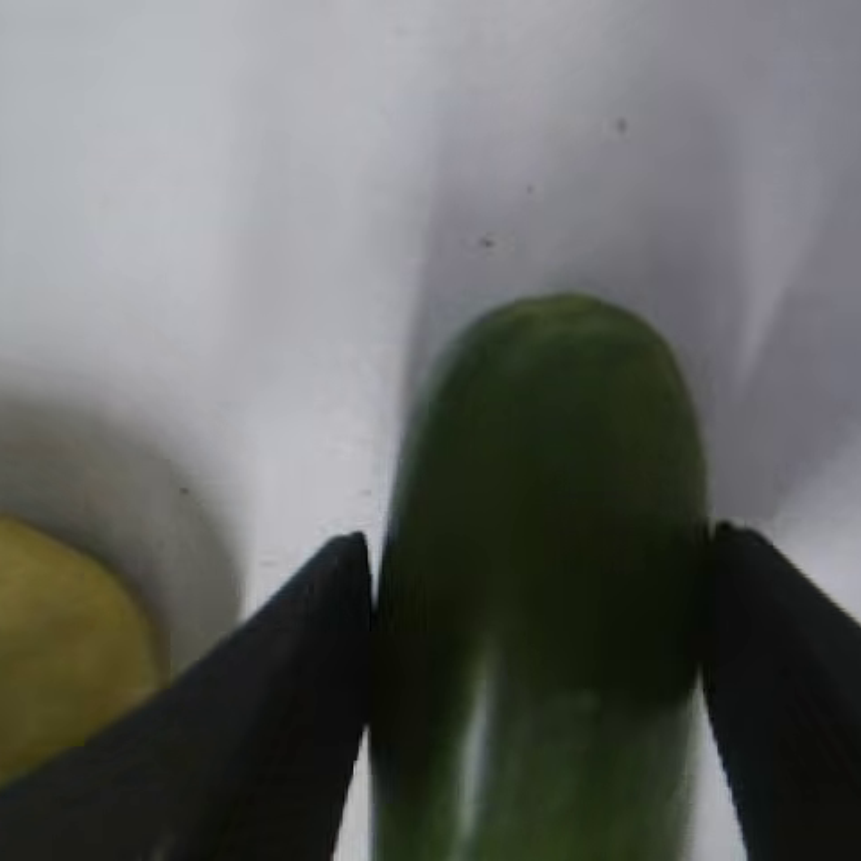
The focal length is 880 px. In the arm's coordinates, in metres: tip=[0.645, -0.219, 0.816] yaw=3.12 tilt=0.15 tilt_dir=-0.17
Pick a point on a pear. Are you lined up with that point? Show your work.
Pear: at (42, 648)
Spot straight below the gripper: (539, 582)
Gap right in the image ≈ -0.065 m
Gap up in the image ≈ -0.006 m
Image right, in the arm's axes = (cos(yaw), sin(yaw)) = (cos(3.12), sin(3.12)) = (-1.000, 0.022)
Image up, in the arm's axes = (-sin(yaw), cos(yaw)) = (-0.022, -1.000)
Move = gap right × image right + gap up × image up = -0.065 × (-1.000, 0.022) + (-0.006) × (-0.022, -1.000) = (0.065, 0.005) m
Target = tip + move = (0.645, -0.219) + (0.065, 0.005) = (0.710, -0.214) m
Distance to move = √(0.065² + 0.005²) = 0.065 m
Lined up (within 0.02 m)? 0.065 ≥ 0.02, so no
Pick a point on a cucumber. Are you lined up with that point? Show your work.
Cucumber: at (544, 397)
Spot straight below the gripper: (539, 582)
Gap right in the image ≈ 0.000 m
Gap up in the image ≈ 0.029 m
Image right, in the arm's axes = (cos(yaw), sin(yaw)) = (cos(3.12), sin(3.12)) = (-1.000, 0.022)
Image up, in the arm's axes = (-sin(yaw), cos(yaw)) = (-0.022, -1.000)
Move = gap right × image right + gap up × image up = 0.000 × (-1.000, 0.022) + 0.029 × (-0.022, -1.000) = (-0.001, -0.029) m
Target = tip + move = (0.645, -0.219) + (-0.001, -0.029) = (0.644, -0.248) m
Distance to move = √((-0.001)² + (-0.029)²) = 0.029 m
Lined up (within 0.02 m)? 0.029 ≥ 0.02, so no
